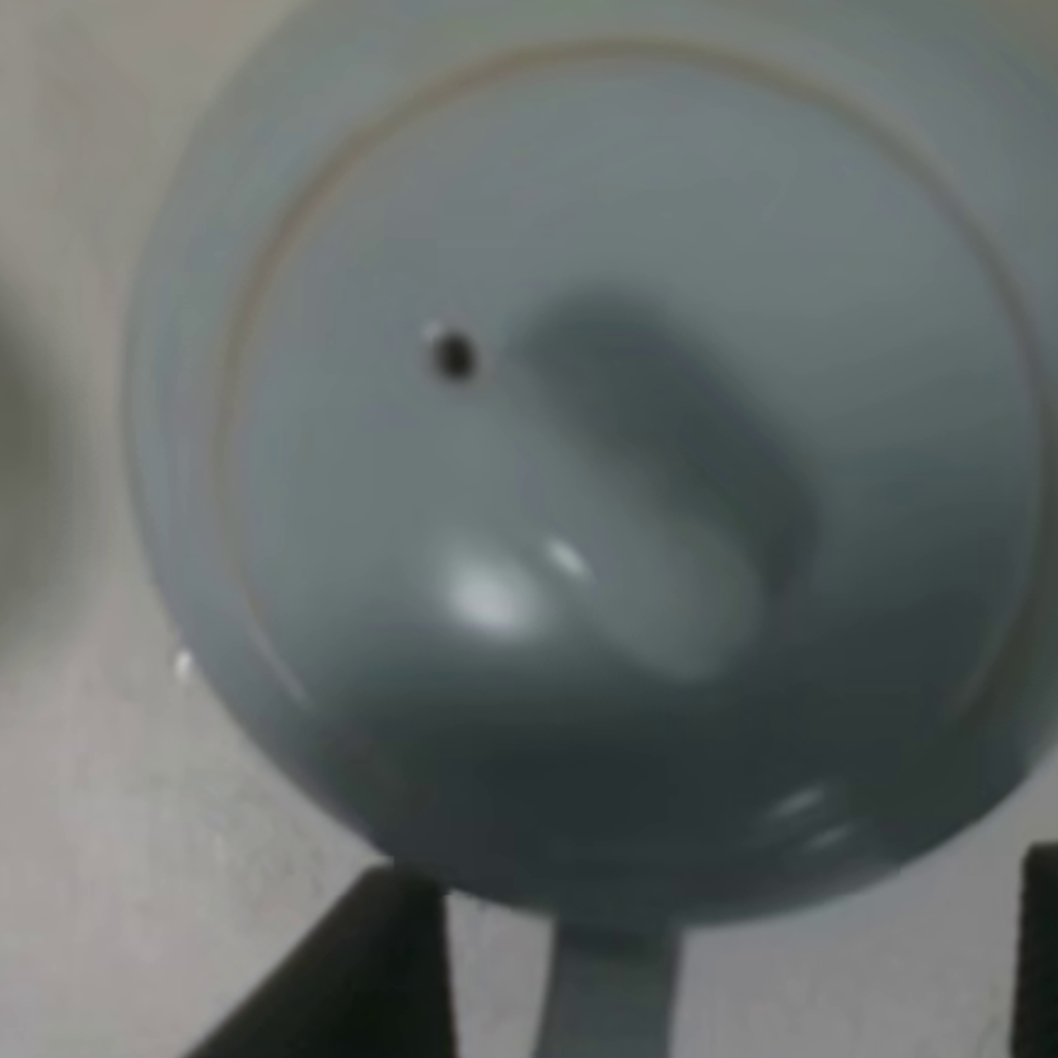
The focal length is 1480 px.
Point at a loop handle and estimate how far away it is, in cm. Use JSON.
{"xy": [601, 1032], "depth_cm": 17.1}
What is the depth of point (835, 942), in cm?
16.7
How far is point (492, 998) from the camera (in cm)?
17.2
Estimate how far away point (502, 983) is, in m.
0.171
